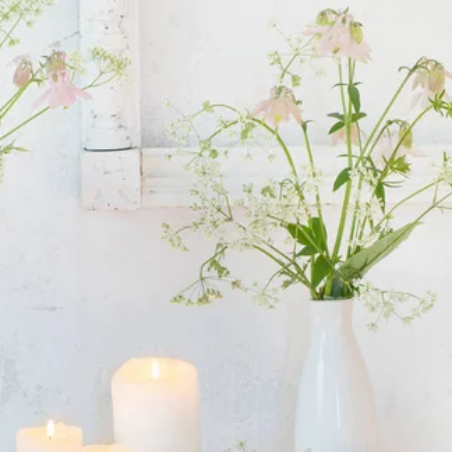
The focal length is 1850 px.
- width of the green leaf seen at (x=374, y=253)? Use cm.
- Looks like 1.6 cm.
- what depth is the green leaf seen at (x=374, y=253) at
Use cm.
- Somewhere near 155.6 cm.
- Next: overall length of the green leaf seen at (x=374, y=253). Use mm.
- around 79 mm
